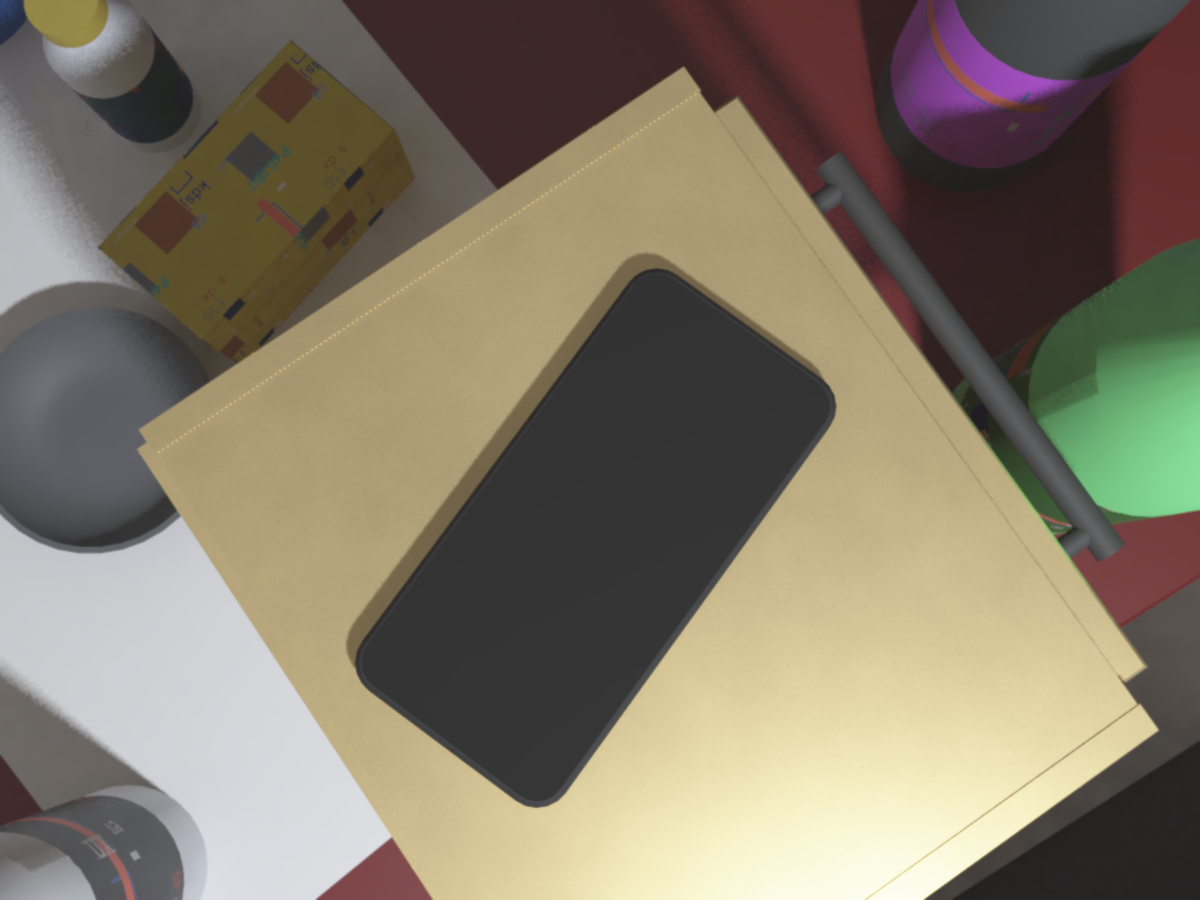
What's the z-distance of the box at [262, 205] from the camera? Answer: ~0.66 m
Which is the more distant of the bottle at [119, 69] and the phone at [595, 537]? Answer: the bottle
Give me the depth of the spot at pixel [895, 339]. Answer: ~0.44 m
